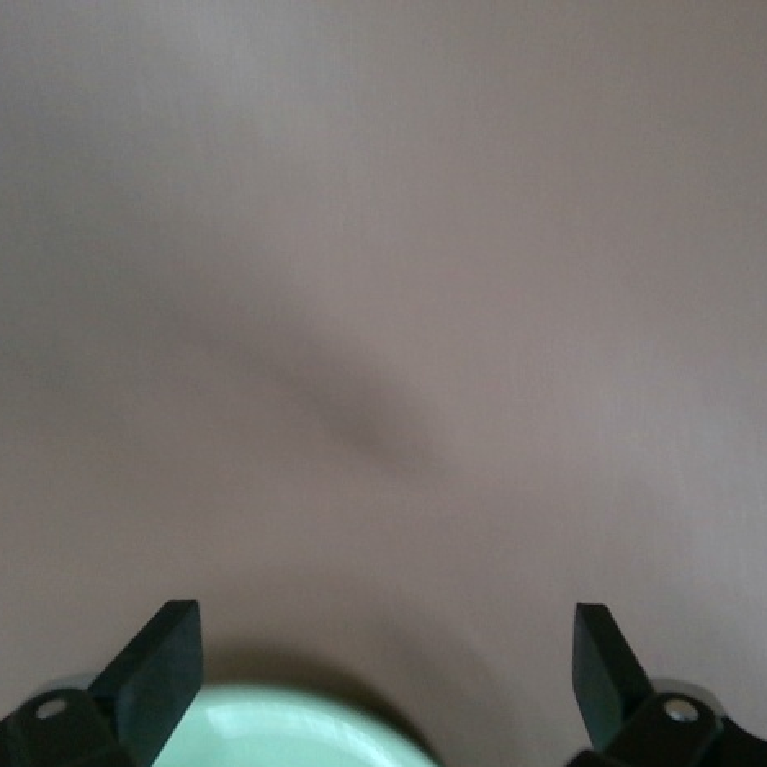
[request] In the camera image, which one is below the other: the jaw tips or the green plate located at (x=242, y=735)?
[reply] the green plate located at (x=242, y=735)
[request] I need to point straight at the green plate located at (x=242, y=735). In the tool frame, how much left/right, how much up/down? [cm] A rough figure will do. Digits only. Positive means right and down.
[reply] [-7, 9]
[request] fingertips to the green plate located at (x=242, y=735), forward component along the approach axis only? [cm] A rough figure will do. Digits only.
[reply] 9
